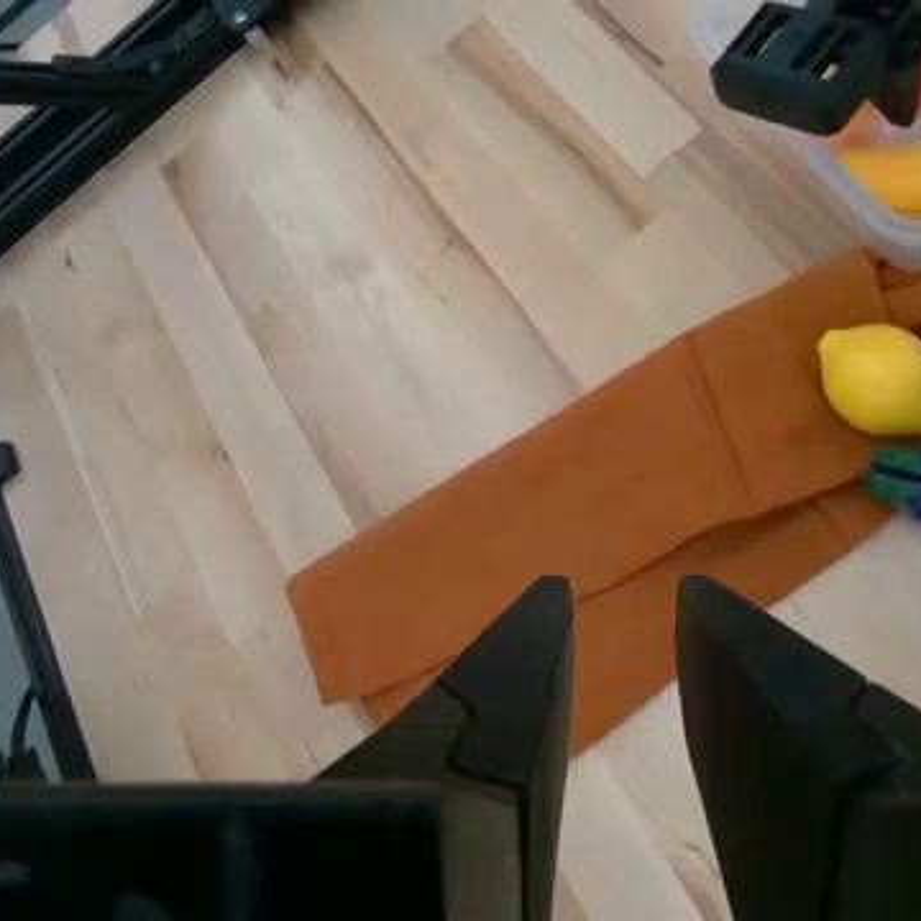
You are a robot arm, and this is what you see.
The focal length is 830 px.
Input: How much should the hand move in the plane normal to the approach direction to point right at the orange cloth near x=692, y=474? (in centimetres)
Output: right by 5.0 centimetres; down by 7.6 centimetres
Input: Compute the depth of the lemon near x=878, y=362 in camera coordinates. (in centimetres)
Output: around 33.7 centimetres
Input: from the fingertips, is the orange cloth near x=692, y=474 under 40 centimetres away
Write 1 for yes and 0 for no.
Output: 1
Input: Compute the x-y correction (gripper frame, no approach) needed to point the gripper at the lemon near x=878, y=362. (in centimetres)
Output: right by 12.1 centimetres; down by 2.1 centimetres
